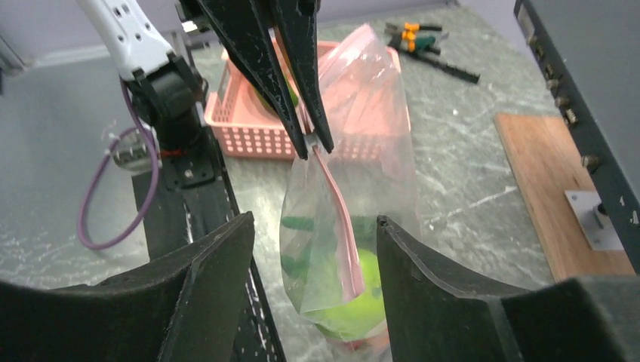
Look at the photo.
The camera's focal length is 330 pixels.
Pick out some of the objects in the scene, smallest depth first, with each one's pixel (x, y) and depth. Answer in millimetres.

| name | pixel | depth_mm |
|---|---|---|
| pliers | [242, 27] | 135 |
| wooden board | [543, 157] | 565 |

